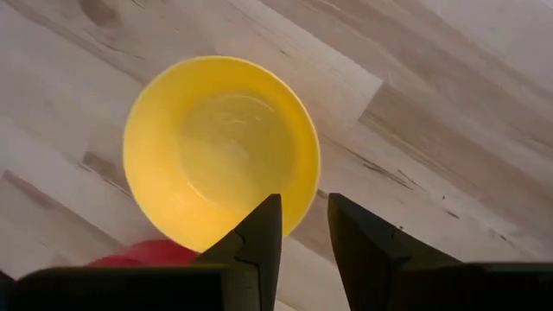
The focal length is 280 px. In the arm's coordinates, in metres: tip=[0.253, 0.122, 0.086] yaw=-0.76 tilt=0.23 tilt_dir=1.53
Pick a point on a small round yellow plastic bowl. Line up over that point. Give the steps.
Small round yellow plastic bowl: at (221, 148)
Where the gripper would land: (316, 172)
Error right in the picture: about -0.074 m
Error up in the picture: about 0.005 m
Picture right, in the arm's axes = (cos(yaw), sin(yaw)) = (cos(-0.76), sin(-0.76)) = (0.725, -0.689)
Picture up, in the arm's axes = (-sin(yaw), cos(yaw)) = (0.689, 0.725)
Move = error right * picture right + error up * picture up = -0.074 * (0.725, -0.689) + 0.005 * (0.689, 0.725) = (-0.050, 0.055) m
New position = tip + move = (0.253, 0.122) + (-0.050, 0.055) = (0.203, 0.177) m
Distance to move = sqrt((-0.050)^2 + 0.055^2) = 0.074 m
Already lined up (within 0.02 m)? 0.074 >= 0.02, so no
